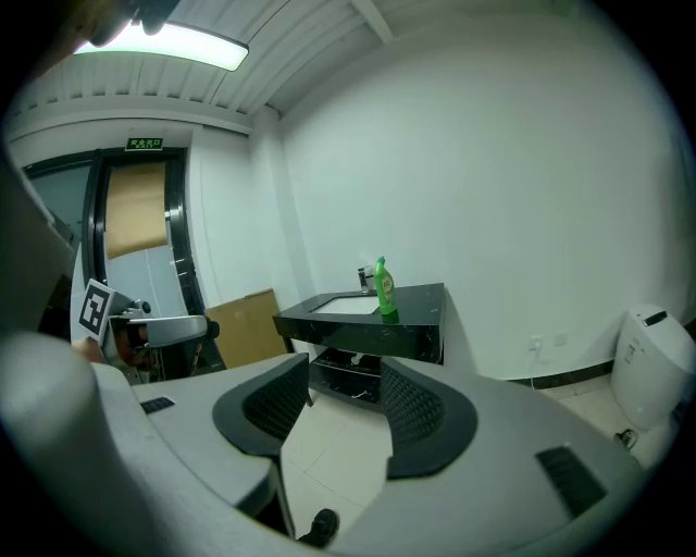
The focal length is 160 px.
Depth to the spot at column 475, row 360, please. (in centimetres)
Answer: 89 centimeters
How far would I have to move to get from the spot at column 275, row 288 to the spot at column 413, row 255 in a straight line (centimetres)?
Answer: 128 centimeters
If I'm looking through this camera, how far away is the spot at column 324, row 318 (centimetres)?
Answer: 86 centimeters
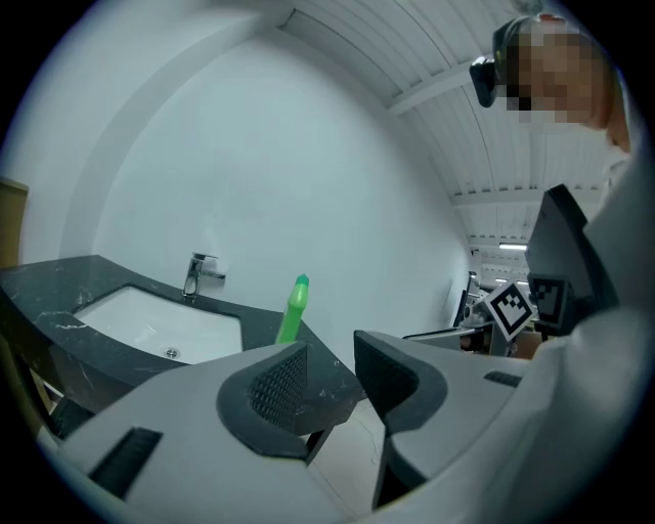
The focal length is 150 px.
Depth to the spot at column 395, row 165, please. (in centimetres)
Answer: 120 centimeters
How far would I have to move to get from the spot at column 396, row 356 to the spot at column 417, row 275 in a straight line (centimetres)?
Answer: 172 centimeters
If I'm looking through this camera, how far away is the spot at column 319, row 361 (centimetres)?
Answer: 42 centimeters
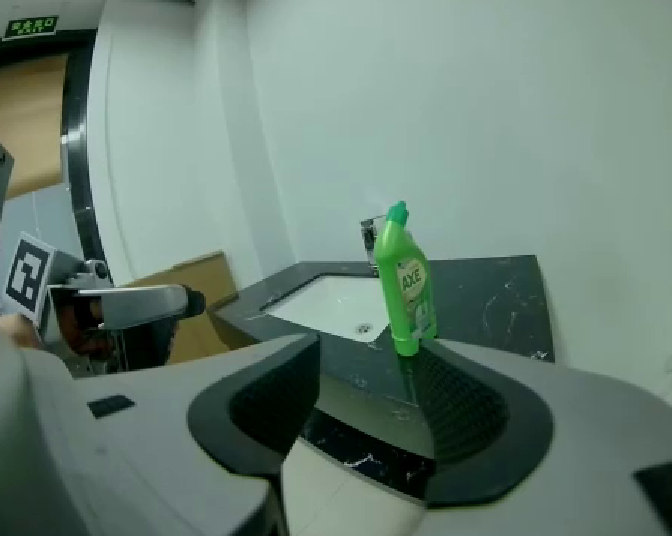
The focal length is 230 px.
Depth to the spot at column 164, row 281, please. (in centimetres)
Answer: 108 centimeters
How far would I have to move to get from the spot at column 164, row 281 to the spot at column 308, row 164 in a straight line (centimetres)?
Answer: 95 centimeters
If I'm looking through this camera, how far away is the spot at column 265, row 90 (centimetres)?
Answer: 96 centimeters
